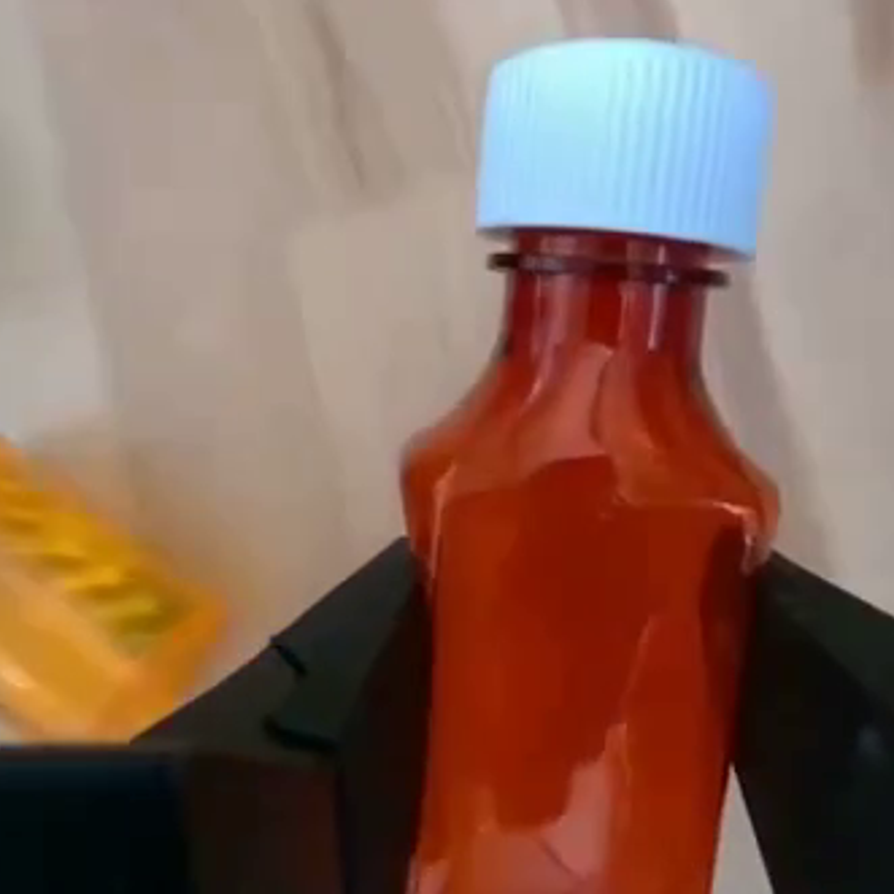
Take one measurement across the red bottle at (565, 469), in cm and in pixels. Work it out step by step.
Actual size ≈ 3.5 cm
Endpoints: (403, 469), (760, 469)
Apparent size = 760 - 403 = 357 px
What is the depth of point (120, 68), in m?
0.201
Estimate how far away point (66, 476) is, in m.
0.198
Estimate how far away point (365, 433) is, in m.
0.187
